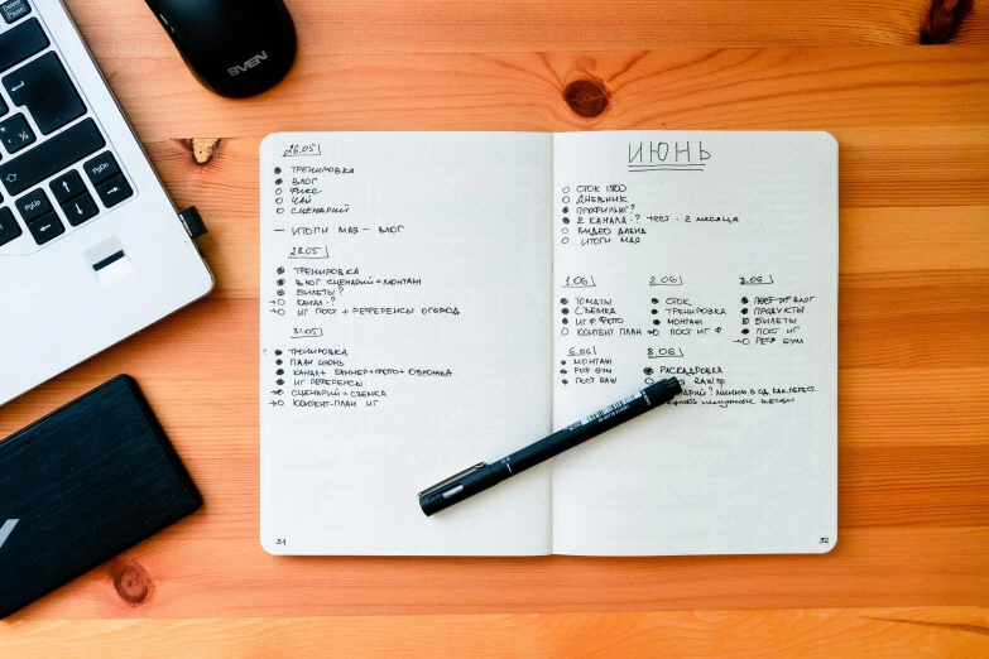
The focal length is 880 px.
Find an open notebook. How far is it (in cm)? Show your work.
Position in the image: (548, 338)
Edges: (265, 338), (836, 338)
Span in the image = 836 - 265 = 571 px
Real span: about 28.5 cm
Distance from the camera = focal length * real span / span in the image = 880 * 28.5 / 571 = 43.9 cm
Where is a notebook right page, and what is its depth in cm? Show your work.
Position in the image: (705, 325)
Edges: (694, 135), (701, 552)
Span in the image = sqrt((701 - 694)^2 + (552 - 135)^2) = 417 px
Real span: about 20.8 cm
Distance from the camera = focal length * real span / span in the image = 880 * 20.8 / 417 = 43.9 cm
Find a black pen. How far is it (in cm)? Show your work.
Position in the image: (546, 448)
Edges: (419, 506), (677, 385)
Span in the image = sqrt((677 - 419)^2 + (506 - 385)^2) = 285 px
Real span: about 13.9 cm
Distance from the camera = focal length * real span / span in the image = 880 * 13.9 / 285 = 42.9 cm
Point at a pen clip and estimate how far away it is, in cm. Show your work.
Position in the image: (452, 479)
Edges: (419, 495), (485, 462)
Span in the image = sqrt((485 - 419)^2 + (495 - 462)^2) = 74 px
Real span: about 3.6 cm
Distance from the camera = focal length * real span / span in the image = 880 * 3.6 / 74 = 42.8 cm
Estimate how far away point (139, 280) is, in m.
0.423
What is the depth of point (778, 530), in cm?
43.7
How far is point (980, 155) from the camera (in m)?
0.443
